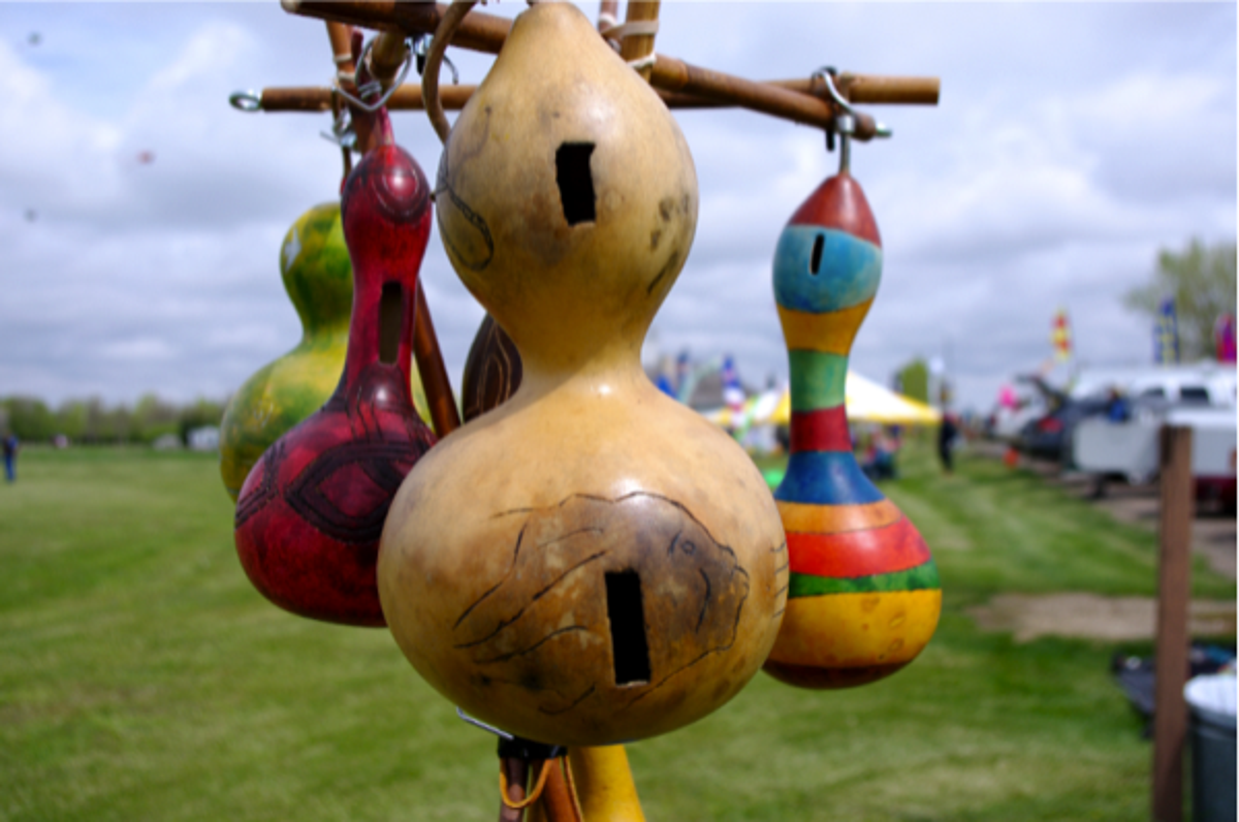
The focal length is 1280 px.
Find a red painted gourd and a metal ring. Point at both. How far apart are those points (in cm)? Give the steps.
Red painted gourd: at (356, 426), depth ≈ 62.6 cm
Metal ring: at (391, 87), depth ≈ 67.5 cm
Offset in the image plane ≈ 17.9 cm
Depth offset = 67.5 - 62.6 = 4.9 cm
Total distance = √(offset in the image plane² + depth offset²) = √(17.9² + 4.9²) = 18.6 cm
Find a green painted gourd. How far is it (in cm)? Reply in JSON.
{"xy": [310, 356], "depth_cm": 76.9}
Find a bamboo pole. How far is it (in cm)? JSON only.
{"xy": [674, 100], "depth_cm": 81.4}
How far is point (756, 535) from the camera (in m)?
0.560
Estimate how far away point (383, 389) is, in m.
0.642
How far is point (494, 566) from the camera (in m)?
0.527
